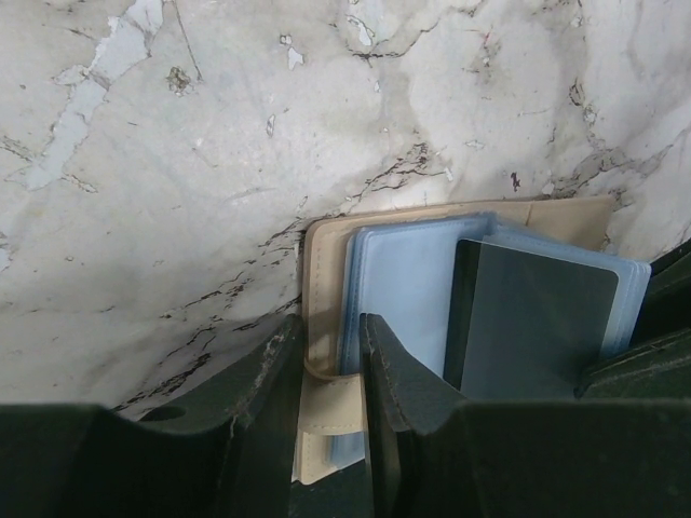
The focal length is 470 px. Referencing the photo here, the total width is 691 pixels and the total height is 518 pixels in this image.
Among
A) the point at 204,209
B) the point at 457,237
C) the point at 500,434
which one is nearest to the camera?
the point at 500,434

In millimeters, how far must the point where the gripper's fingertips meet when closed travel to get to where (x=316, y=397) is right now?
27

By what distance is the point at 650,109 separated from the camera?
0.236 metres

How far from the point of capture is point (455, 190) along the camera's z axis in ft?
0.568

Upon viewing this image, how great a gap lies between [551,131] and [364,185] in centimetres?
9.8

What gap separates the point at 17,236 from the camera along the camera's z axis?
0.331ft

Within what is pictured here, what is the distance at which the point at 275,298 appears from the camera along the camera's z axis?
0.144m

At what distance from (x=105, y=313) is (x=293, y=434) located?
0.186ft

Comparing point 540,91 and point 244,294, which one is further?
point 540,91

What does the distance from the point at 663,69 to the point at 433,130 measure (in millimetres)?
158

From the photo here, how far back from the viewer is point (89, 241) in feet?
0.358

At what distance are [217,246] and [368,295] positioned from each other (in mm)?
52

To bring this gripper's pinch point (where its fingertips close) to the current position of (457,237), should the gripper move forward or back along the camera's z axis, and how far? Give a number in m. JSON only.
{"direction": "forward", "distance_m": 0.022}

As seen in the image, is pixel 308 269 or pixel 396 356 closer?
pixel 396 356

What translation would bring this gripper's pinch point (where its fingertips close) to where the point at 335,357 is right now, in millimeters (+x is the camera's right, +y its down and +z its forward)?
(0, 12, 7)

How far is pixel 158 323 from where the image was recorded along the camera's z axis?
0.411 feet

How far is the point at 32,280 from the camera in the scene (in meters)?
0.105

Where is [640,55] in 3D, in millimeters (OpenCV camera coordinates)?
(138, -95, 214)

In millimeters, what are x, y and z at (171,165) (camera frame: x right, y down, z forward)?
(-42, -23, 114)

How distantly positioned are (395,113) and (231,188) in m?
0.057

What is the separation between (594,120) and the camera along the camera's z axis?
21.1cm

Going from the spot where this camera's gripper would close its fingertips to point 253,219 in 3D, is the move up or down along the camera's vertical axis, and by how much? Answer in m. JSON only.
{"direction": "up", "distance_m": 0.032}

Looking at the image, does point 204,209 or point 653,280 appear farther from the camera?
point 653,280

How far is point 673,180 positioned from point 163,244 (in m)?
0.301

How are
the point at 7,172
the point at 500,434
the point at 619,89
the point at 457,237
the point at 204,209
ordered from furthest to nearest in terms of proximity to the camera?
1. the point at 619,89
2. the point at 457,237
3. the point at 204,209
4. the point at 7,172
5. the point at 500,434

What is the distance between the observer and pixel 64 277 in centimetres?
10.9

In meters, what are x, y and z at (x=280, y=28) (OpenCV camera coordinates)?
(-0.016, -0.058, 0.117)
